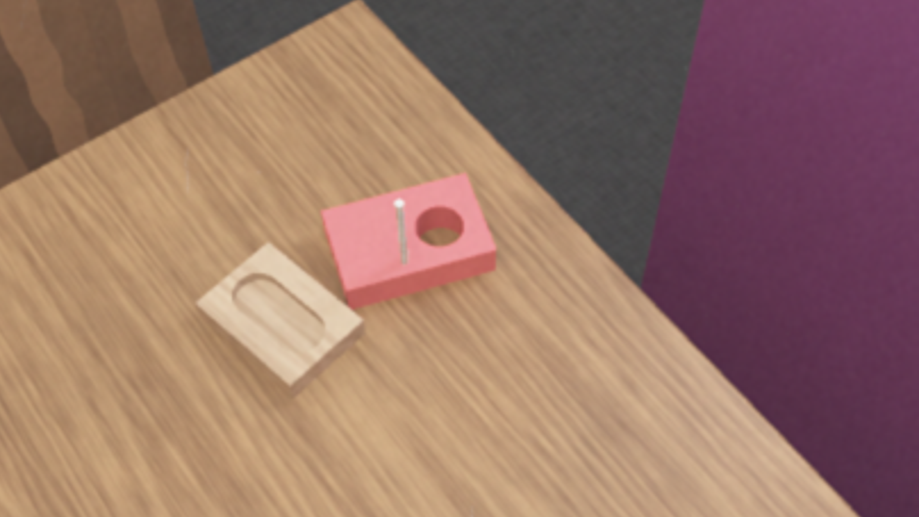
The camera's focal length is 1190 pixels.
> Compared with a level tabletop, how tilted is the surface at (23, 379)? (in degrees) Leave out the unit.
0
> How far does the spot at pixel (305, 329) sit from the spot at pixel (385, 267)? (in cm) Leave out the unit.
5.2
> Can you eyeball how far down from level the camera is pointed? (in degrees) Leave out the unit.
56
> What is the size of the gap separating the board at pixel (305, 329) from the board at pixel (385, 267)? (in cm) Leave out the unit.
0.4
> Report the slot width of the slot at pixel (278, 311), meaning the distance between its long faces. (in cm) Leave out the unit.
2.6
